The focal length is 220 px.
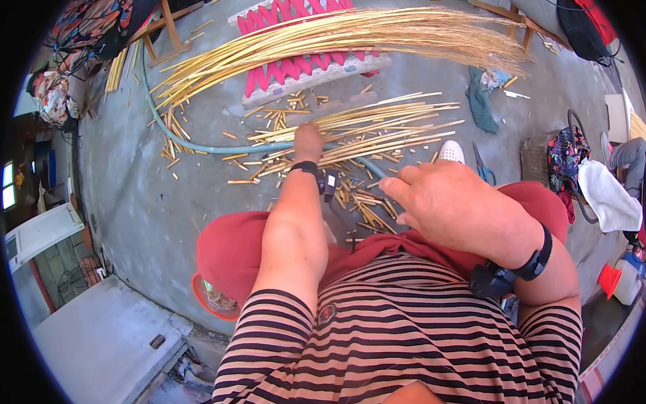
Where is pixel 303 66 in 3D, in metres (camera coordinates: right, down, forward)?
(-0.036, -0.237, 0.325)

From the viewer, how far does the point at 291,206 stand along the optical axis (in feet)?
1.088

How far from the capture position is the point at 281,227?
0.988 feet

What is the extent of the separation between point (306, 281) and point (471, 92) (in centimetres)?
72.3

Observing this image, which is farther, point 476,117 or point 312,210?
point 476,117

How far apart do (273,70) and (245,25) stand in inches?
5.89

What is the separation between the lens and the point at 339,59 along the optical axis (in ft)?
1.016

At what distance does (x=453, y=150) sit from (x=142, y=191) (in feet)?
4.495

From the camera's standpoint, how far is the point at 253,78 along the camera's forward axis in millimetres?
352

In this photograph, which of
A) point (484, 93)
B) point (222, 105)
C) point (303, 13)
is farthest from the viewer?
point (222, 105)

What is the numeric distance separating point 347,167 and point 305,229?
1.235ft

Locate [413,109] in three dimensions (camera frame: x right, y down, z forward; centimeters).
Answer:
(27.2, -27.9, 56.8)

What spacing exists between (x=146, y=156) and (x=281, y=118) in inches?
29.50

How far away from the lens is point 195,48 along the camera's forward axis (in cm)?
62.7

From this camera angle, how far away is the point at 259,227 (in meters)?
0.333

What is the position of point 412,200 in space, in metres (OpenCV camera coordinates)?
(0.083, -0.001, 0.189)

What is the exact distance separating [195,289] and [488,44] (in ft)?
3.969

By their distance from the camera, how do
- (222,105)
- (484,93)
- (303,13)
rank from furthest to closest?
1. (222,105)
2. (484,93)
3. (303,13)

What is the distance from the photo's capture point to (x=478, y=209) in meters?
0.145

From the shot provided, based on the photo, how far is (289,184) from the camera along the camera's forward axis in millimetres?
381

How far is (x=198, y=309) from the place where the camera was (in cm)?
97.5

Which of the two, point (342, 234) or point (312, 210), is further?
point (342, 234)
